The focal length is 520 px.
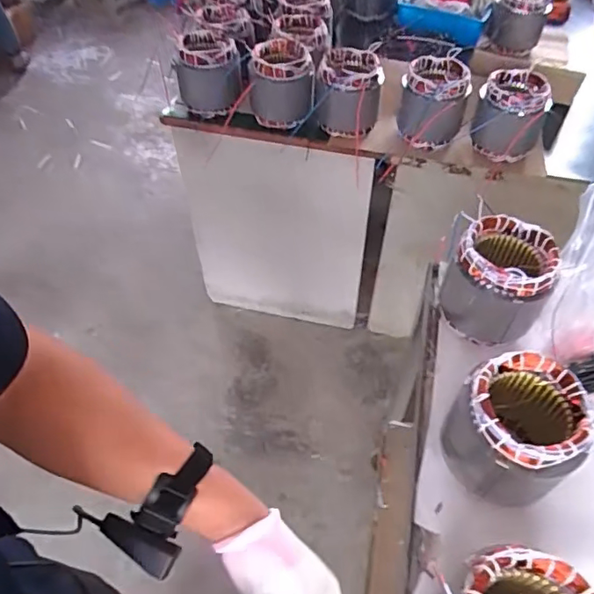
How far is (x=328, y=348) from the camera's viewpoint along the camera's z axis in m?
1.895

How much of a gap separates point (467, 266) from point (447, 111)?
0.587m

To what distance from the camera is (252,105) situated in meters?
1.353

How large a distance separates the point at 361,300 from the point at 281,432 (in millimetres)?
570

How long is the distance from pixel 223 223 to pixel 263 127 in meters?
0.437

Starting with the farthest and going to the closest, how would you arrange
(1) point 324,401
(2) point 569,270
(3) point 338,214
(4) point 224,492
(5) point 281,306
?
(5) point 281,306, (1) point 324,401, (3) point 338,214, (2) point 569,270, (4) point 224,492

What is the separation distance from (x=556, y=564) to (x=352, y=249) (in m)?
1.255

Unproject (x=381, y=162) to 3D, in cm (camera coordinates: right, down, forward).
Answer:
(21.8, -34.3, 132.4)

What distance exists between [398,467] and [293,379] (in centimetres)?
53.2

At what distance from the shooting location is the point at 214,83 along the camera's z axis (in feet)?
4.414

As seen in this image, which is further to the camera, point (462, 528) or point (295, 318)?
point (295, 318)

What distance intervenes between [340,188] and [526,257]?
73.3 centimetres

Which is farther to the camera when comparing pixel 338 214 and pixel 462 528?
pixel 338 214

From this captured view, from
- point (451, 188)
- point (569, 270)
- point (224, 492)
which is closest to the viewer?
point (224, 492)

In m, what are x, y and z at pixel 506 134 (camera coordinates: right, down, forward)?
(0.495, -0.382, 1.205)

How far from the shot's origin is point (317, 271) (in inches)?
70.45

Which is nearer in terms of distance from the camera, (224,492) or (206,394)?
(224,492)

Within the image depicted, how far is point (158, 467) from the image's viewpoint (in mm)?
447

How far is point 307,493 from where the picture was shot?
5.080ft

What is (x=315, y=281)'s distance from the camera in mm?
1831

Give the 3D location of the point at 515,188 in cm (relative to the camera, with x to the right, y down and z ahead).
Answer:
(55.3, -27.5, 129.3)

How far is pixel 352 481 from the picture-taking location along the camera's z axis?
5.084 ft

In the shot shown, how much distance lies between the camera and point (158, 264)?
88.21 inches
